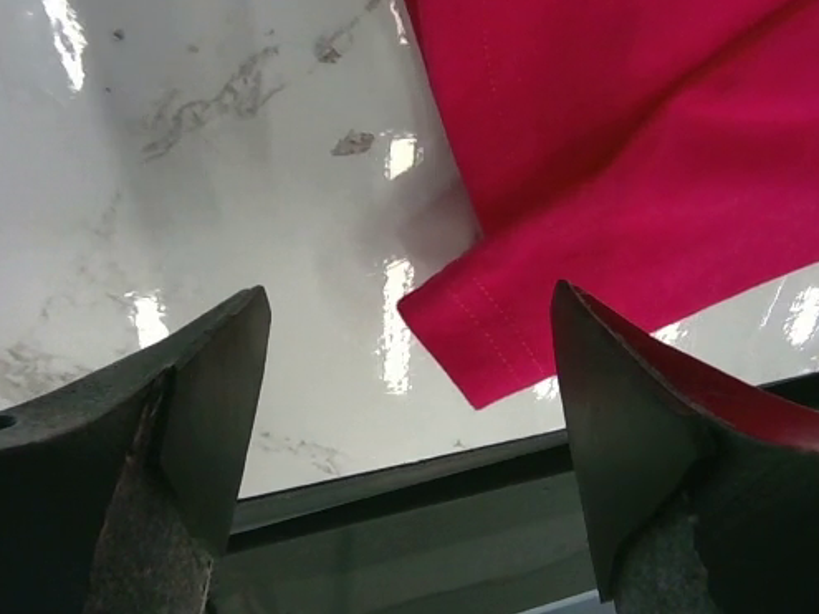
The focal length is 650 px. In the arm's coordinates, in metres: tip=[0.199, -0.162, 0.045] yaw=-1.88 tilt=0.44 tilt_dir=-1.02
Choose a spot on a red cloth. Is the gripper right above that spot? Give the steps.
Red cloth: at (674, 20)
Where the gripper would land: (367, 222)
Error right in the image ≈ 0.080 m
Error up in the image ≈ 0.052 m
Image right, in the arm's axes = (cos(yaw), sin(yaw)) = (cos(-1.88), sin(-1.88)) = (-0.304, -0.953)
Image up, in the arm's axes = (-sin(yaw), cos(yaw)) = (0.953, -0.304)
Move = error right × image right + error up × image up = 0.080 × (-0.304, -0.953) + 0.052 × (0.953, -0.304) = (0.025, -0.092) m
Target = tip + move = (0.199, -0.162) + (0.025, -0.092) = (0.224, -0.254) m
Length of the move = √(0.025² + (-0.092)²) = 0.095 m
Lined up (within 0.02 m)? 0.095 ≥ 0.02, so no
